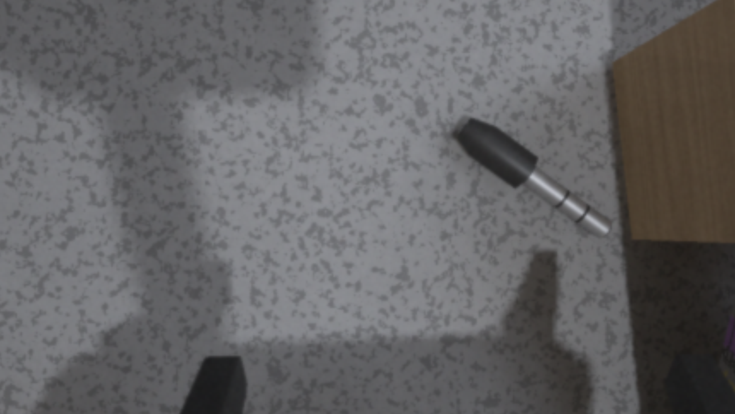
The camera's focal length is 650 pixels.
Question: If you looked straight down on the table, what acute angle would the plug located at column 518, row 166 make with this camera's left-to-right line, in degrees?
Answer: 35

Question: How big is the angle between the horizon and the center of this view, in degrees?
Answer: 87

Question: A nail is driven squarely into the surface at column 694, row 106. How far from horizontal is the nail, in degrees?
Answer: 0

